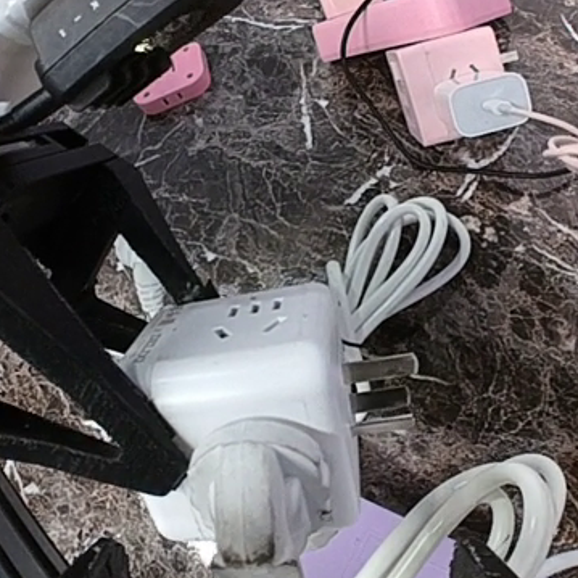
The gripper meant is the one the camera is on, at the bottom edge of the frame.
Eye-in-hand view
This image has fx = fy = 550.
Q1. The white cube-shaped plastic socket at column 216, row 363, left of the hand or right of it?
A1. Should be left.

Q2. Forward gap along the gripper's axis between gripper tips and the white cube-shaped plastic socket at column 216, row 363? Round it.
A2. 4 cm along the approach axis.

